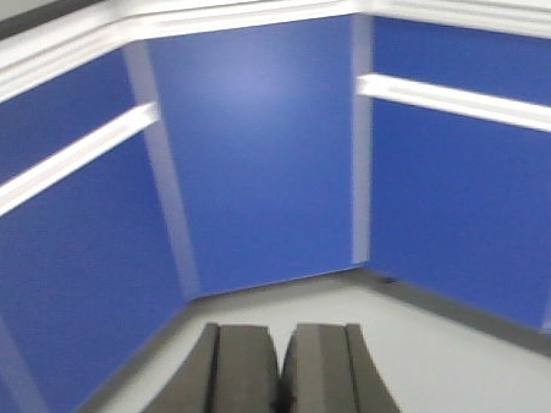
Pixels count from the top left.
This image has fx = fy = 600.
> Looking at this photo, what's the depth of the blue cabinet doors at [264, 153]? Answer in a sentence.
The camera sees the blue cabinet doors at [264, 153] at a depth of 43.7 inches.
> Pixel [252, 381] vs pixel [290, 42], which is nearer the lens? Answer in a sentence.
Of pixel [252, 381] and pixel [290, 42], the lower depth value goes to pixel [252, 381].
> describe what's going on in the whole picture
the view looks down at a bare, light grey floor with blue panels around it, split up by pale vertical strips and white horizontal bars. two dark gripper fingers poke in from the bottom edge, and they don't seem to be holding anything. the background is a bit blurry.
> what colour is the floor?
light grey
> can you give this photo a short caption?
a gripper points toward a corner of blue panels with pale trim above a light floor.
